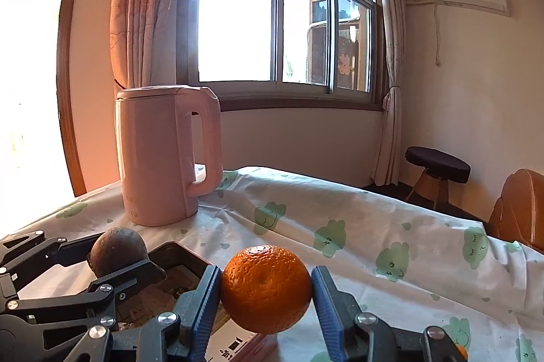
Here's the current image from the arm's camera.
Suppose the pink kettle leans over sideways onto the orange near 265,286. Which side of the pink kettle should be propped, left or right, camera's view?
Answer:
right
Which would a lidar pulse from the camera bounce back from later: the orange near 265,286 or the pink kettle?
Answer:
the pink kettle
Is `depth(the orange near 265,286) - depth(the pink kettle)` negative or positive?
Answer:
negative
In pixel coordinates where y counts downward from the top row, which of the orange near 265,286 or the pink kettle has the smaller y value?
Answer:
the pink kettle
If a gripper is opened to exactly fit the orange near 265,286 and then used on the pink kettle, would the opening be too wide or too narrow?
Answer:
too narrow
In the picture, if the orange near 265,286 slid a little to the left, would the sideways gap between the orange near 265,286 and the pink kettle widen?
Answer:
no
